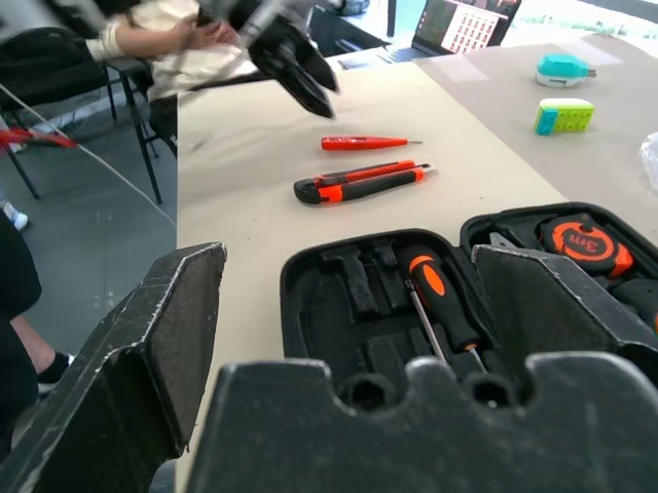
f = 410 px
Find the depth of the spot at pixel column 486, row 257. A rough figure will do. Don't use digits.
Ten centimetres
Please report the distance between the lens and the spot at pixel column 503, row 318. A rough figure will do. Don't use digits.
Nine centimetres
Guess how far the spot at pixel column 643, row 152 is from the lens. A rough figure will do. Don't use digits.
Forty-one centimetres
What's the camera's distance to the spot at pixel column 289, row 344? A rough figure will do. Don't use digits.
Twenty-six centimetres
Please report the distance between the lens and the spot at pixel column 371, row 174. A rough figure will do. Don't use digits.
Forty-two centimetres
Which is closer to the camera if you compare the spot at pixel column 509, row 316 and the spot at pixel column 584, row 216?
The spot at pixel column 509, row 316
Please compute the straight-line distance between the spot at pixel column 643, row 152 and the spot at pixel column 371, row 174. A rough figure will do. Don't use digits.
Twenty-seven centimetres
